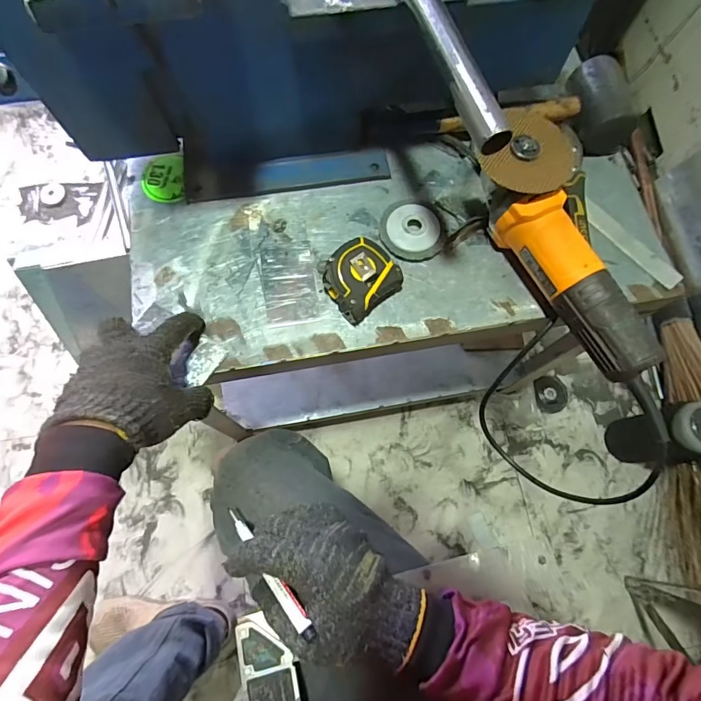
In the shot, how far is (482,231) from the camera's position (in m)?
0.51

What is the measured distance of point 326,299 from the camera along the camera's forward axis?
0.48 meters

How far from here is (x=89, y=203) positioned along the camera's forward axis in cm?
112.4

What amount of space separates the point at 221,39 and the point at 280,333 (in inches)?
10.49

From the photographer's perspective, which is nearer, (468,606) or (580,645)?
(580,645)

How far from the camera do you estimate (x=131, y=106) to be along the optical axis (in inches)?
16.56

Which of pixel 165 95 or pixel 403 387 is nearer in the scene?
pixel 165 95

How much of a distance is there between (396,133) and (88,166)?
39.52 inches

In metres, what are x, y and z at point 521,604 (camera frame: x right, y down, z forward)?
(0.333, 0.493, 0.852)

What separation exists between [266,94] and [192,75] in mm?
67

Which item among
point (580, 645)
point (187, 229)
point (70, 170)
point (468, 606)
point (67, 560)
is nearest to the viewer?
point (67, 560)

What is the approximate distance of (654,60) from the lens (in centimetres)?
111.5

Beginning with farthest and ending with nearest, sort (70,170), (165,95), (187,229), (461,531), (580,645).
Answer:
1. (70,170)
2. (461,531)
3. (187,229)
4. (165,95)
5. (580,645)

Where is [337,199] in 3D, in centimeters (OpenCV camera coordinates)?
(-1.6, -17.8, 51.6)

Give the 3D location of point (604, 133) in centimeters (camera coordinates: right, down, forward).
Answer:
(29.6, -25.3, 51.0)

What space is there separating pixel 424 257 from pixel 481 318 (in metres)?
0.09

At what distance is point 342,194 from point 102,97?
253mm

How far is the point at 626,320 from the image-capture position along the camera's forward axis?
0.41 metres

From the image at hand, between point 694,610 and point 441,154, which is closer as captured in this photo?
point 441,154

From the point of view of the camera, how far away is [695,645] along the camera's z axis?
812 millimetres

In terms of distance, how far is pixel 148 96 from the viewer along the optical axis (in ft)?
1.36

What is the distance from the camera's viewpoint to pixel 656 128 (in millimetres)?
1157

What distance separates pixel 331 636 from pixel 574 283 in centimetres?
37.5
